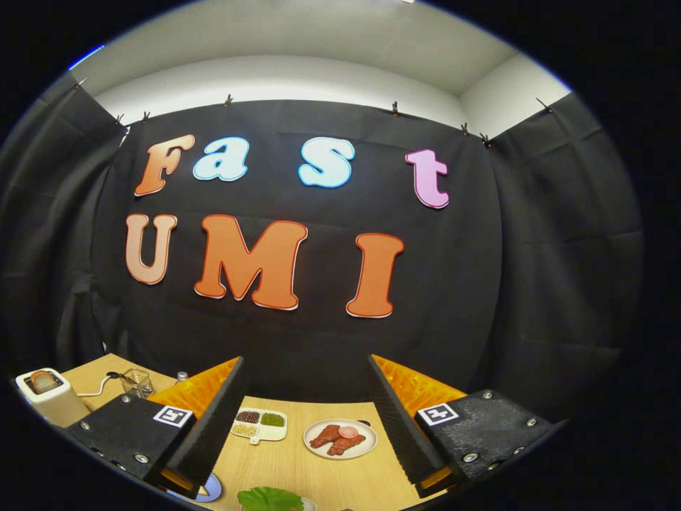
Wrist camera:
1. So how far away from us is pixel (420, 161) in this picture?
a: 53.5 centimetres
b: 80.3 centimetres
b
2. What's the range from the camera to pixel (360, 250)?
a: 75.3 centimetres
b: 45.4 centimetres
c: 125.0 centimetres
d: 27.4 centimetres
a
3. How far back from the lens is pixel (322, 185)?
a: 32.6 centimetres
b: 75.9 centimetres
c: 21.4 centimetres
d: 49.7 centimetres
b
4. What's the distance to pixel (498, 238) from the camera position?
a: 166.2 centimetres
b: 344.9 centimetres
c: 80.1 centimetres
c
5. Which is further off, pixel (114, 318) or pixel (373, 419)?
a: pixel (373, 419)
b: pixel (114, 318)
b
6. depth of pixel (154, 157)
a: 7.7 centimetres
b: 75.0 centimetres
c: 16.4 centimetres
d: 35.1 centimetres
b
